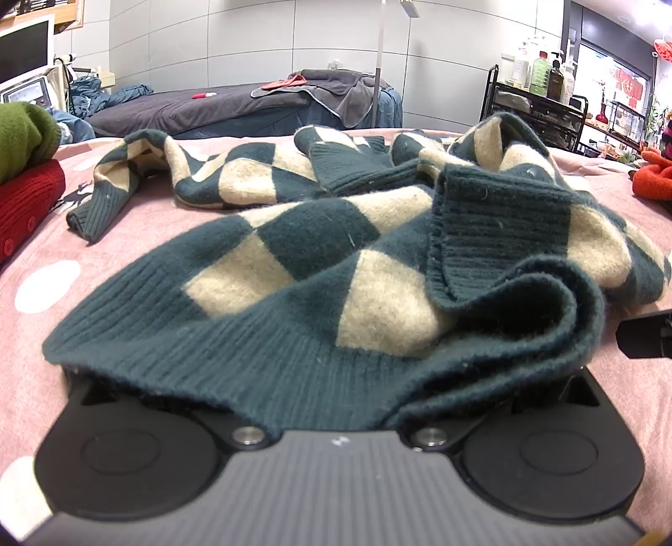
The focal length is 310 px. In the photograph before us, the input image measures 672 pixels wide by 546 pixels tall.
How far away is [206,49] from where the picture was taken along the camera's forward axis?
1380 millimetres

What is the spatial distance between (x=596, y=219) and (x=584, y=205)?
1.0 centimetres

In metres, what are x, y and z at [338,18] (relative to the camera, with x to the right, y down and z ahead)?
(0.001, -1.208, 1.131)

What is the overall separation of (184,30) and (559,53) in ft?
6.535

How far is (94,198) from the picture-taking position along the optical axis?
0.228 metres

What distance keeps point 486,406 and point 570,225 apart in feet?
0.382

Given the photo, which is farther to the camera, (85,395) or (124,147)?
(124,147)

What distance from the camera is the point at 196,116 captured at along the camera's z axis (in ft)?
2.923

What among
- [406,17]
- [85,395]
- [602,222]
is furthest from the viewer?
[406,17]

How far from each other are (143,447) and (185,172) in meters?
0.283

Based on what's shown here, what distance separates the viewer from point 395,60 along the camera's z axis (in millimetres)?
1187

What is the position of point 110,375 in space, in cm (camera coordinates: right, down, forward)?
(-6.4, 2.9, 6.7)

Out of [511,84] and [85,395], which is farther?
[511,84]

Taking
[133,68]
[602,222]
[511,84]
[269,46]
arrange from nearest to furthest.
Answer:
[602,222] → [511,84] → [269,46] → [133,68]

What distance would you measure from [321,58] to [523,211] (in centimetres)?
154.6

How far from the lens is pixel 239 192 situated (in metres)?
0.254

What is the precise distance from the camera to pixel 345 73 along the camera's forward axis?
33.86 inches

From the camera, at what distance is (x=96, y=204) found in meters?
0.226

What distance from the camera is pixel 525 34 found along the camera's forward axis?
89.0 centimetres

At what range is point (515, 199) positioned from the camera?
132 millimetres

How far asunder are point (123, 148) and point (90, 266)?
140mm

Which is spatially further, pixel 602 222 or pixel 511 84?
pixel 511 84

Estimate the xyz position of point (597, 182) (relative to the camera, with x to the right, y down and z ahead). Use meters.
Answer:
(0.348, -0.119, 0.299)
